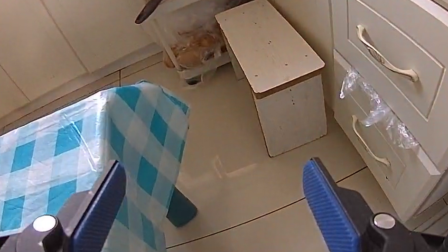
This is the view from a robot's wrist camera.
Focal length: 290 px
<question>Could you tell me how long the white step stool is in the real world?
(A) 93.0 cm
(B) 43.8 cm
(C) 20.6 cm</question>
<answer>(B) 43.8 cm</answer>
